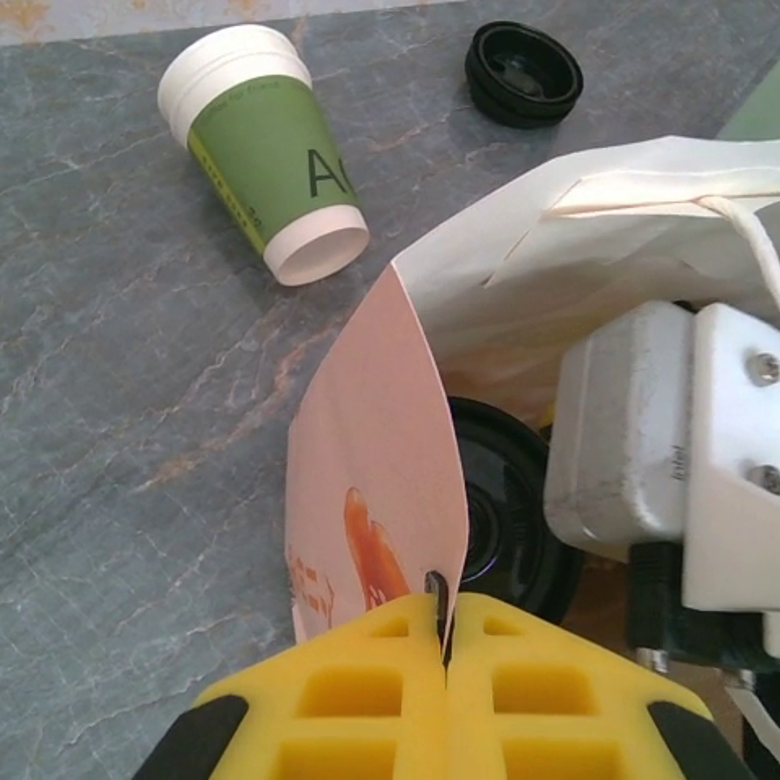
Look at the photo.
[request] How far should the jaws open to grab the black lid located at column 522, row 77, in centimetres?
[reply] The black lid located at column 522, row 77: about 8.7 cm.
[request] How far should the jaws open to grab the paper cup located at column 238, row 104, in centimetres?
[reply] The paper cup located at column 238, row 104: about 7.3 cm.
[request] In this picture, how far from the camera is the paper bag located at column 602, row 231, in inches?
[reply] It's roughly 5.2 in from the lens.
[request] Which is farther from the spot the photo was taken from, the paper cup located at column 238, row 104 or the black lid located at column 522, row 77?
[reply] I'd go with the black lid.
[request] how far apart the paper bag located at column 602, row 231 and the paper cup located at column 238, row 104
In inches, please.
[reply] Estimated: 11.2 in.
